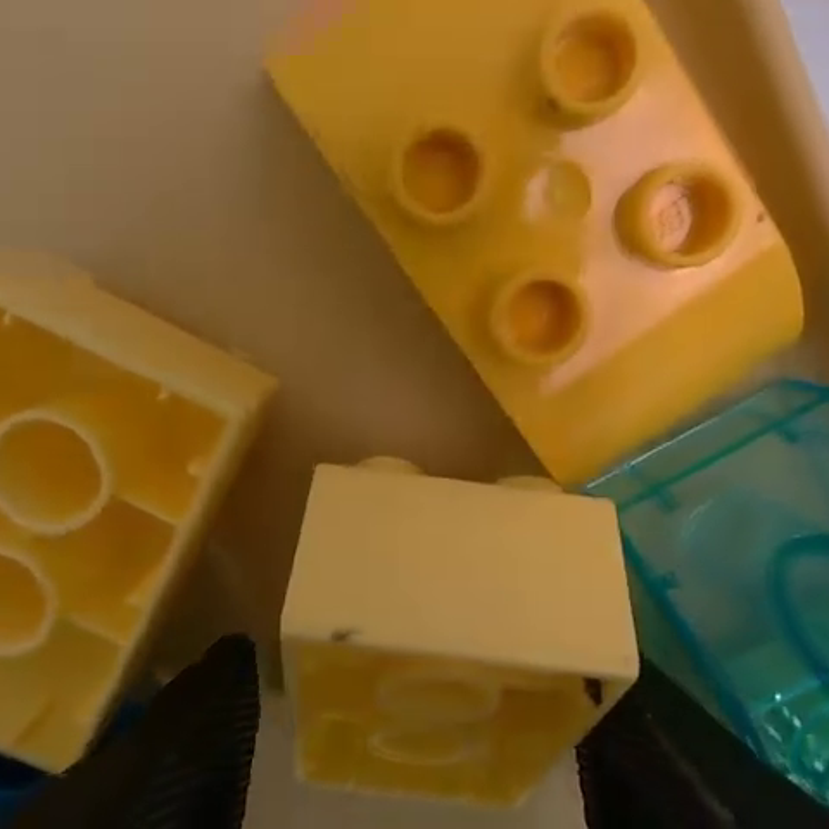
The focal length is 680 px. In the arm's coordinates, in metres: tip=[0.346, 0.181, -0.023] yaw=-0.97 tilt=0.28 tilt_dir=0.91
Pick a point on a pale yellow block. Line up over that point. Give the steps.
Pale yellow block: at (458, 579)
Spot straight below the gripper: (415, 665)
Offset right in the picture ≈ 0.006 m
Offset up in the picture ≈ 0.025 m
Picture right, in the arm's axes = (cos(yaw), sin(yaw)) = (cos(-0.97), sin(-0.97)) = (0.565, -0.825)
Picture up, in the arm's axes = (-sin(yaw), cos(yaw)) = (0.825, 0.565)
Move = offset right × picture right + offset up × picture up = 0.006 × (0.565, -0.825) + 0.025 × (0.825, 0.565) = (0.024, 0.009) m
New position = tip + move = (0.346, 0.181) + (0.024, 0.009) = (0.370, 0.190) m
Distance to move = √(0.024² + 0.009²) = 0.026 m
Lined up to begin with (within 0.02 m)? 0.026 ≥ 0.02, so no
